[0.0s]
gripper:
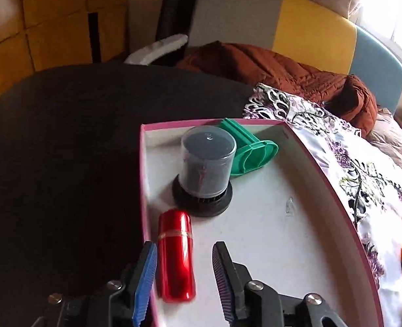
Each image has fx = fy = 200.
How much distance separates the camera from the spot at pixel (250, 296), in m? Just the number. 0.067
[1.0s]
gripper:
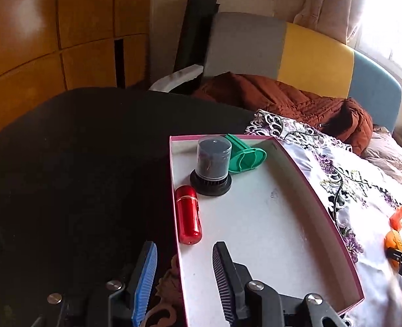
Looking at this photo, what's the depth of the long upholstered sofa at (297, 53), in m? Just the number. 0.804
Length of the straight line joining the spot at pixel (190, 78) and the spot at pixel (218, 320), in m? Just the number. 0.905
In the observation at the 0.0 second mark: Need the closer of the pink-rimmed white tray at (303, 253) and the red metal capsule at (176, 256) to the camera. red metal capsule
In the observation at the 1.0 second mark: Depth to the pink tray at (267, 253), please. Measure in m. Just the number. 0.200
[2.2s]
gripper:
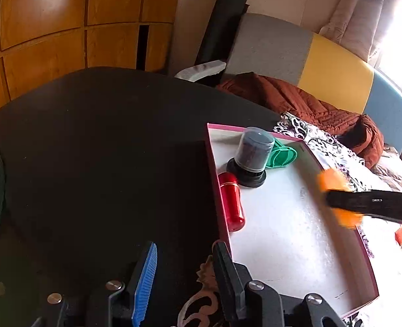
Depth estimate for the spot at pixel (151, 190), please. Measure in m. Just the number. 0.232
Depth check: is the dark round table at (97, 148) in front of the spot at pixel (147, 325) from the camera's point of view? no
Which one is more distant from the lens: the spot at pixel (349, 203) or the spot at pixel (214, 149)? spot at pixel (214, 149)
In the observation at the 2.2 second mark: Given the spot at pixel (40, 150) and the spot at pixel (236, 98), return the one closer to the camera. spot at pixel (40, 150)
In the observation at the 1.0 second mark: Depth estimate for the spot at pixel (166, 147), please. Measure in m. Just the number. 0.346
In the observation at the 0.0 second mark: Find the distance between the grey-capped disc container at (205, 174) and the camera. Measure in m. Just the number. 0.150
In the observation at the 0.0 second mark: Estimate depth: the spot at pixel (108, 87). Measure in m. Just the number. 0.344
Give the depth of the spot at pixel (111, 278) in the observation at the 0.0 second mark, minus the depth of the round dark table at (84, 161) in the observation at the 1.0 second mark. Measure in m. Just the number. -0.174
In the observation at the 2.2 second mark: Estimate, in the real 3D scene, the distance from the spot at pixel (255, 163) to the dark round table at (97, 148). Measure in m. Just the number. 0.226
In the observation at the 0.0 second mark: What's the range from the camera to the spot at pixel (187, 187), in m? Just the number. 0.165
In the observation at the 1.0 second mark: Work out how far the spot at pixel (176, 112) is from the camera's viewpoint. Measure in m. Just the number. 0.461
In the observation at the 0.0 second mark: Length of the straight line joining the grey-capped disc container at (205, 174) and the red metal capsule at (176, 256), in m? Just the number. 0.063
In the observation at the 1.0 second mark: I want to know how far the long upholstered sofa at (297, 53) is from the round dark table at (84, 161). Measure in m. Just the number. 1.001
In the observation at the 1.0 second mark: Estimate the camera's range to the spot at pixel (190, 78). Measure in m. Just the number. 0.869
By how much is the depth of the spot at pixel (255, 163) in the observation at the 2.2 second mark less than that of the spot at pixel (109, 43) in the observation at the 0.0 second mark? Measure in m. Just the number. 0.687
